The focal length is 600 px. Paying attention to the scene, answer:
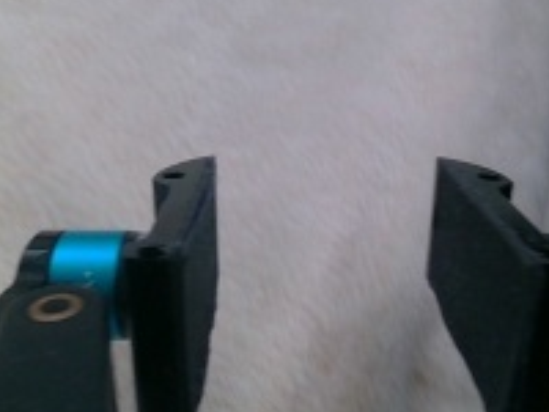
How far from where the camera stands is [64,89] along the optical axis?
0.175m

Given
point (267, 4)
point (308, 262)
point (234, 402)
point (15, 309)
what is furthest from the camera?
point (267, 4)

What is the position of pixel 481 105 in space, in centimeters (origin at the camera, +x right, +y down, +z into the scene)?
(6.8, -3.3, 19.4)

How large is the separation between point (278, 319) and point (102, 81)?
9.1 centimetres

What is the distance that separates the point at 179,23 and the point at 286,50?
0.123 ft

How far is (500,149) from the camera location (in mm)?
185

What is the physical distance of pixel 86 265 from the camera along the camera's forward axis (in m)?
0.080

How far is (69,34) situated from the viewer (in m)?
0.189

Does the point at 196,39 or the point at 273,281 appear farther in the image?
the point at 196,39

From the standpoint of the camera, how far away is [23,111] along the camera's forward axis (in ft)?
0.553

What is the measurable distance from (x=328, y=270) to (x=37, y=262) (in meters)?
0.086

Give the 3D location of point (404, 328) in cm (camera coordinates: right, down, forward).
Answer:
(3.2, 2.9, 14.6)

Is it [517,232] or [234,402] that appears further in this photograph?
[234,402]

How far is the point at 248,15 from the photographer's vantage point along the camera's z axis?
20.5 centimetres

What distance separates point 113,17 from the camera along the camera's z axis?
0.196 m

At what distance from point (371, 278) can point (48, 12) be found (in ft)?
0.444

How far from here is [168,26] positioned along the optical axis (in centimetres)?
19.7

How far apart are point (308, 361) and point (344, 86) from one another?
9.2 centimetres

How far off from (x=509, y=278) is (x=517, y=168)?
11.7 cm

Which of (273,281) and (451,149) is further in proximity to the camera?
(451,149)

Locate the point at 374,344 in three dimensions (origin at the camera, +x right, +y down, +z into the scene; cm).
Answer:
(2.4, 3.3, 14.3)

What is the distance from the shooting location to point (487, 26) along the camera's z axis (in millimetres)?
219

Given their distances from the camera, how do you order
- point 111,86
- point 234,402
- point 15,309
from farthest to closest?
point 111,86 > point 234,402 > point 15,309
